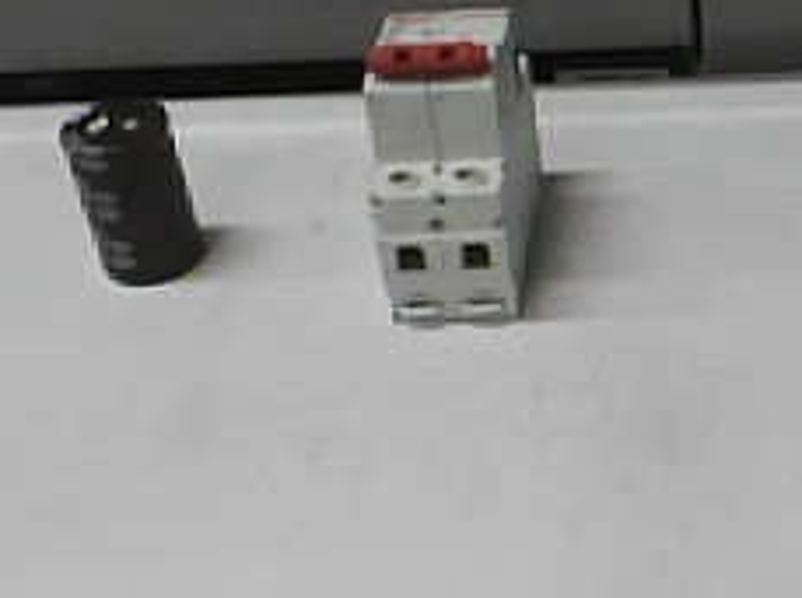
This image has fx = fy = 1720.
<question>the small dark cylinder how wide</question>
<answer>~28 millimetres.</answer>
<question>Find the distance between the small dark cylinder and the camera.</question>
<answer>~471 millimetres.</answer>
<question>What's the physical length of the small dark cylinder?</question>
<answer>~53 millimetres.</answer>
